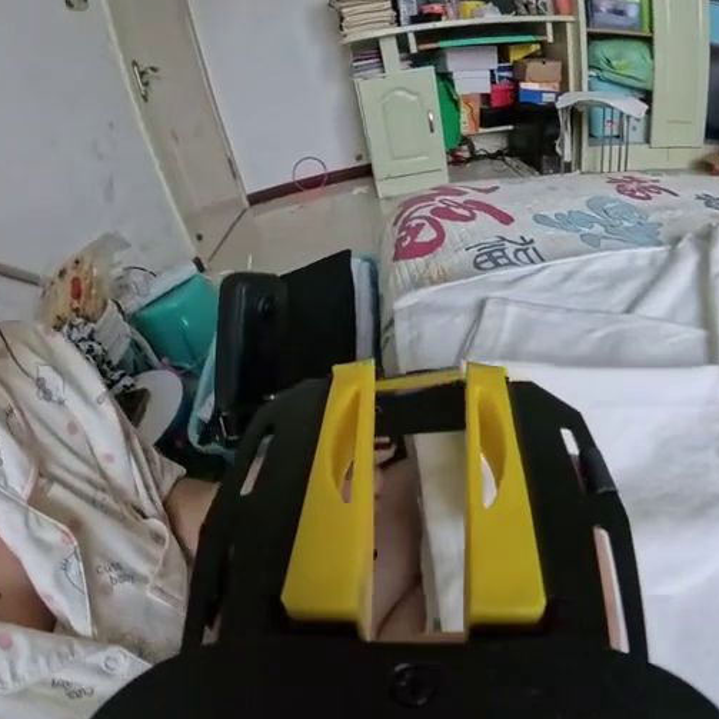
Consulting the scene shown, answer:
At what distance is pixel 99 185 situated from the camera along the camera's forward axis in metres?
1.68

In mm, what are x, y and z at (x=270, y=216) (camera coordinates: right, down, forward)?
(-748, -1175, 3251)

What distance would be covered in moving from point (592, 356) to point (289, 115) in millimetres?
3472

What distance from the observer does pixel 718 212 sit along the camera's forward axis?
1.848 feet

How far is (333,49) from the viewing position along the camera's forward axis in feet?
8.72

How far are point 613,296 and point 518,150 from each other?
10.069ft

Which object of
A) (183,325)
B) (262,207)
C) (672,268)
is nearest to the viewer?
(672,268)

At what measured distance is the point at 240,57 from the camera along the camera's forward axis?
264.3 centimetres

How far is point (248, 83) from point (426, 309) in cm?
331.5

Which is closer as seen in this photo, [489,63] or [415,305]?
[415,305]

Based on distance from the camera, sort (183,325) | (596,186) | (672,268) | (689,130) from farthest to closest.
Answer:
(689,130), (183,325), (596,186), (672,268)

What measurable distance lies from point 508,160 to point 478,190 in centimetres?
273.3

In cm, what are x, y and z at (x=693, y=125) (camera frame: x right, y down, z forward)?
(245.3, -184.7, 212.2)

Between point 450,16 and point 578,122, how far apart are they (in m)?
1.11

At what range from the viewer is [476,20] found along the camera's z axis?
6.588 feet

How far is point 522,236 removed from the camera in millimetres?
599

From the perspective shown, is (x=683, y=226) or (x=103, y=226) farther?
(x=103, y=226)

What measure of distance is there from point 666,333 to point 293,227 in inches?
113.36

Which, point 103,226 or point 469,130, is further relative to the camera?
point 469,130

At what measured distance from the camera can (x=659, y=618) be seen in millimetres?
167

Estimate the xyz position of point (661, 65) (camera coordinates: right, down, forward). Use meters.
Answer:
(1.994, -2.105, 1.890)

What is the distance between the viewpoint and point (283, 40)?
259.3 cm

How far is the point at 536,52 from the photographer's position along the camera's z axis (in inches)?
91.47
